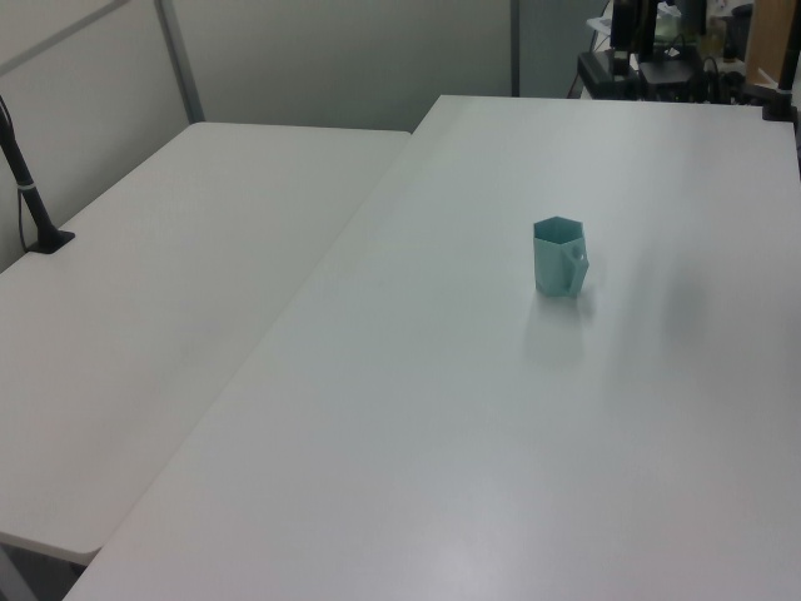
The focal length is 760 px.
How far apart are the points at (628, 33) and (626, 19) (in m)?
0.017
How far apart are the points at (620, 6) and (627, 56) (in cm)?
7.3
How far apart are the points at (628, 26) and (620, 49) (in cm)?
3.8
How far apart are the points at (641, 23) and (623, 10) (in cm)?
12.3
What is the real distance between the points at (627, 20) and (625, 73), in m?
0.079
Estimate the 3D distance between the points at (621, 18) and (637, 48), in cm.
12.8
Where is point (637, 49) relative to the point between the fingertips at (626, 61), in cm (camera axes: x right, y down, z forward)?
2.4, -2.6, 2.6
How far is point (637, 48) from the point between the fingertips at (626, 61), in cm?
4.4
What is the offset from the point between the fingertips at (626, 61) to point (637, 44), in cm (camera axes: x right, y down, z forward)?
2.3, -3.2, 2.2
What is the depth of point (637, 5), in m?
1.009
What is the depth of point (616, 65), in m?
1.032
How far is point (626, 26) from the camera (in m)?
0.984
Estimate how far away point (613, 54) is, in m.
1.032
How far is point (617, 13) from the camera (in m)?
0.981
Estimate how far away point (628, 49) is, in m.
1.020
